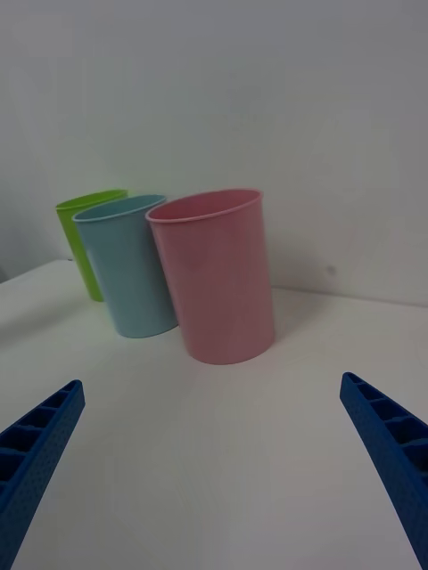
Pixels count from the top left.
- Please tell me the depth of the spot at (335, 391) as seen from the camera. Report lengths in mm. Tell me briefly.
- The camera is separated from the spot at (335, 391) by 407 mm.
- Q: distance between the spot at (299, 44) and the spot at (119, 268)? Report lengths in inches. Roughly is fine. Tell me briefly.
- distance from the spot at (299, 44) to the spot at (119, 268) is roughly 15 in
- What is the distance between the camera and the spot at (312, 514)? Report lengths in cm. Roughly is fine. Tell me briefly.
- The spot at (312, 514) appears at a camera distance of 30 cm.
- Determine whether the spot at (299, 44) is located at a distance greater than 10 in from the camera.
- Yep
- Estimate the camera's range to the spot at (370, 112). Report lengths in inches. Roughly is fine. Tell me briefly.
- Seen from the camera, the spot at (370, 112) lies at a depth of 17 in.
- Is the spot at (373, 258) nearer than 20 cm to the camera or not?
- Nope
